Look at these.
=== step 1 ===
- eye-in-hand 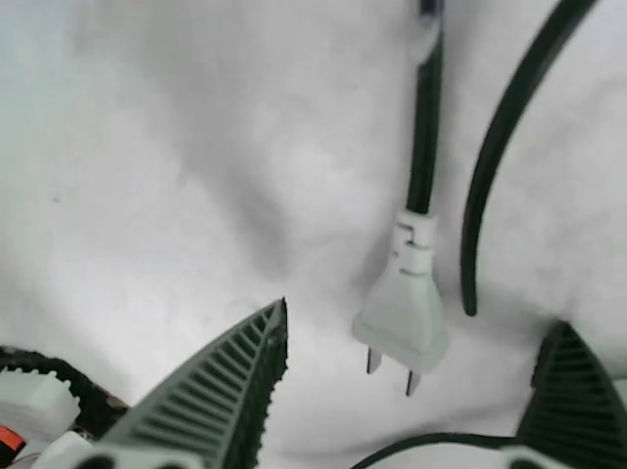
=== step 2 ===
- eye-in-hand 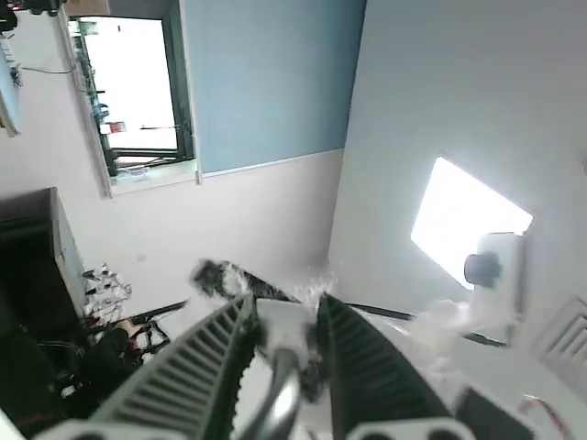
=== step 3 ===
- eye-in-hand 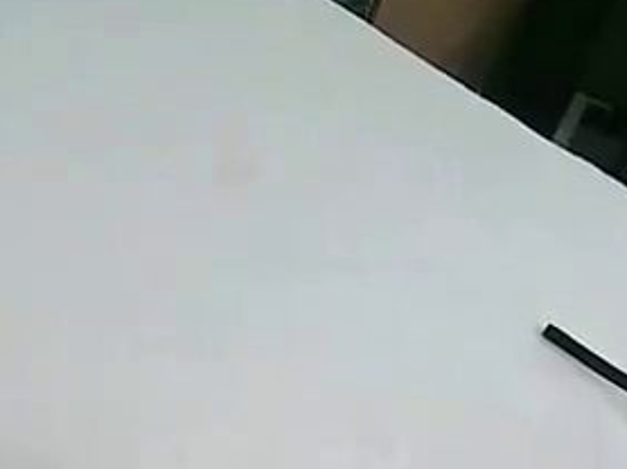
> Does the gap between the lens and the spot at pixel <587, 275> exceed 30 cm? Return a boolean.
true
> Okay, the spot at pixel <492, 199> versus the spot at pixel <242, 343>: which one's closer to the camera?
spot at pixel <242, 343>
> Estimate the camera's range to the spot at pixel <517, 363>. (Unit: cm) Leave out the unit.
35.3
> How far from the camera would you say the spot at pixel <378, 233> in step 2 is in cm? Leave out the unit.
264.8
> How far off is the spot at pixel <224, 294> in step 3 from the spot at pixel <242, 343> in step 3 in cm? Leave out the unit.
2.3
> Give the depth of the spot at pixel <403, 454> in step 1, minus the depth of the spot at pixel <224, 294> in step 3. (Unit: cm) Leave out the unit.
-18.2
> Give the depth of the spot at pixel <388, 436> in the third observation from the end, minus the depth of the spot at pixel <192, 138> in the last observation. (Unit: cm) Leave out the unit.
-24.8
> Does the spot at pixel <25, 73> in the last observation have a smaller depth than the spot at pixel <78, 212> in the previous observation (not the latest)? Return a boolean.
true
